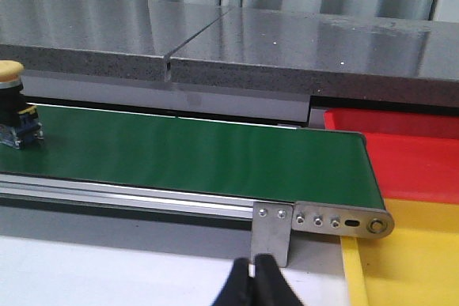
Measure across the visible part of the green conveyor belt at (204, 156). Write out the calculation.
True size ~ 32.3 cm
Endpoints: (42, 142), (372, 172)
Size in the image = sqrt((372 - 42)**2 + (172 - 142)**2) = 331 px
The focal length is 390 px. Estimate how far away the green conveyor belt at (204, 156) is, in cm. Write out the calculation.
Depth = focal length * true size / size in the image = 390 * 32.3 / 331 = 38.1 cm
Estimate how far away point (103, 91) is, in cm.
64.3
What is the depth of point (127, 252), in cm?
36.2
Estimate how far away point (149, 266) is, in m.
0.348
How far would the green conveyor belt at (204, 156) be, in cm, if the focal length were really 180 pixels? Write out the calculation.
Depth = focal length * true size / size in the image = 180 * 32.3 / 331 = 17.6 cm
